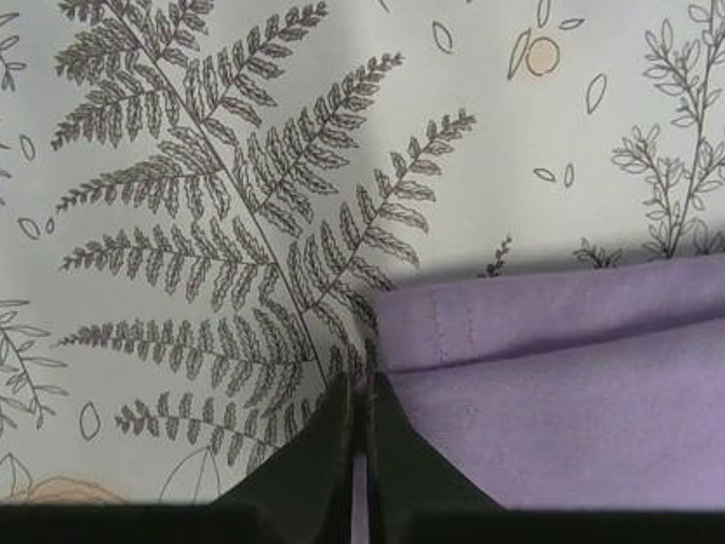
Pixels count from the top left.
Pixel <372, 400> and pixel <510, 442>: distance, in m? 0.041 m
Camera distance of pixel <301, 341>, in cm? 15.6 cm
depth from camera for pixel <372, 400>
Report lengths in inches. 4.9 in
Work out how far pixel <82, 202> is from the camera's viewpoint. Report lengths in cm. 14.4 cm
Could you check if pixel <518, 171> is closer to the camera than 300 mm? Yes
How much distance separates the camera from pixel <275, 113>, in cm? 14.3 cm
